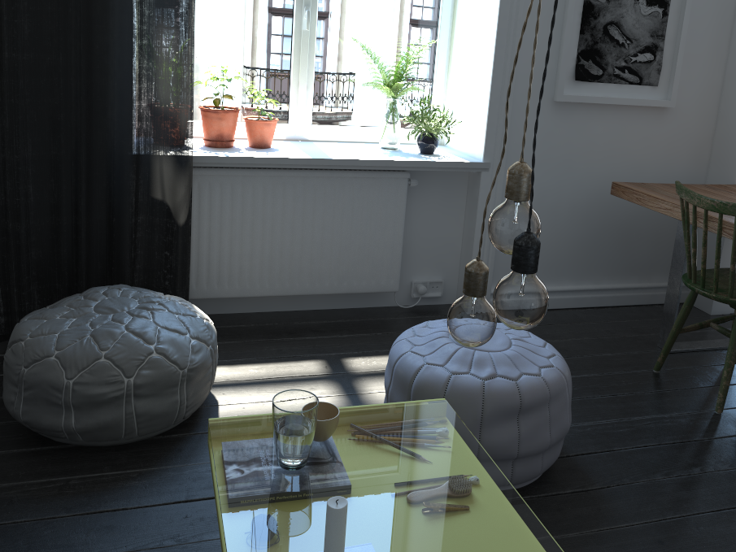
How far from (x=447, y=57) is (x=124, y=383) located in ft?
7.74

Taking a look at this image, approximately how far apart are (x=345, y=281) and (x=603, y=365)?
121 centimetres

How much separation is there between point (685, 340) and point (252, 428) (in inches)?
335

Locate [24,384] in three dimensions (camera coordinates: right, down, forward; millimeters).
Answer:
(-1023, 320, 2207)

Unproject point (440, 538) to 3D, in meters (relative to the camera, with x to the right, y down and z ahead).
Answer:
(0.96, 3.45, 9.90)

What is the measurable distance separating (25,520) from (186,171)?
4.51ft

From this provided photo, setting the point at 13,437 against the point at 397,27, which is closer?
the point at 13,437

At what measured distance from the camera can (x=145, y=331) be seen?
2.28 meters

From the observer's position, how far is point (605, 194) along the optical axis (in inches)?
143

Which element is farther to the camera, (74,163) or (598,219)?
(598,219)

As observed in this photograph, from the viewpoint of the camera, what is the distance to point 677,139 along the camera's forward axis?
365 centimetres

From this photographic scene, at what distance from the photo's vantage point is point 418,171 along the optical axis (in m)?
3.43

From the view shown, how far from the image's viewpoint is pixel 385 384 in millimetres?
2343

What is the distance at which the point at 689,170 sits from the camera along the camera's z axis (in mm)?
3735

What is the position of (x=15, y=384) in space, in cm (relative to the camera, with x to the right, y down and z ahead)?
(-107, 32, 224)

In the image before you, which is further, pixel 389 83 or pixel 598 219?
pixel 598 219

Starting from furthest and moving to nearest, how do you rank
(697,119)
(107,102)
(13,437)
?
(697,119), (107,102), (13,437)

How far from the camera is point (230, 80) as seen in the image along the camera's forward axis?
320 cm

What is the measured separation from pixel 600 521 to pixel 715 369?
138cm

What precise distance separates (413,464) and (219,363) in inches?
302

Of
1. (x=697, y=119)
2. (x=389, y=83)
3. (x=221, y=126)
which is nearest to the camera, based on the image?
(x=221, y=126)

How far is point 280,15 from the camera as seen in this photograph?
11.0 feet

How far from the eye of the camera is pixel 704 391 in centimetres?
296
